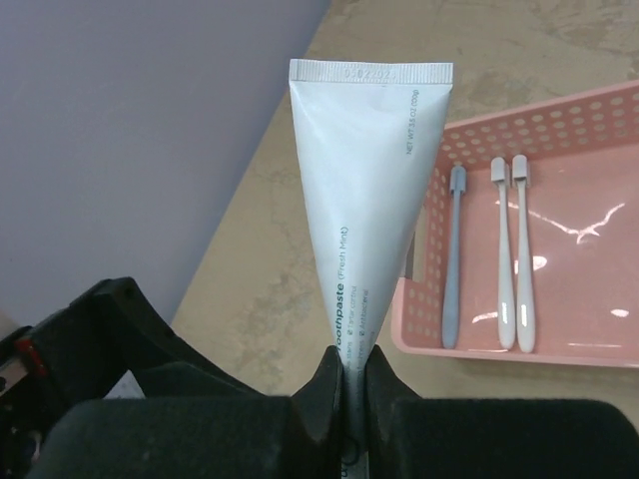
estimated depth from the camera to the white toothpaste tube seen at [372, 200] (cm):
12
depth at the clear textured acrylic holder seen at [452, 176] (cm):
no clear textured acrylic holder visible
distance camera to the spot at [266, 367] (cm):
55
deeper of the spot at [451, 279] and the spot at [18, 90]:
spot at [18, 90]
